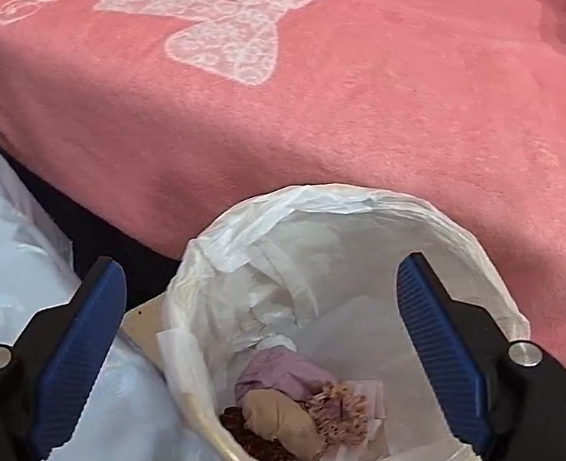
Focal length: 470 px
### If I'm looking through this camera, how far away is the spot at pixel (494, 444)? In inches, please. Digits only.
2.9

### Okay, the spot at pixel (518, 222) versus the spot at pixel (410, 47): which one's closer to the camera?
spot at pixel (518, 222)

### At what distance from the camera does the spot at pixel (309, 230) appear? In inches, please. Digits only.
15.4

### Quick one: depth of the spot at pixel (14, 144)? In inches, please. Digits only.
21.2

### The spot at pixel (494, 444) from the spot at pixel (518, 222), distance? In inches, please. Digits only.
13.2

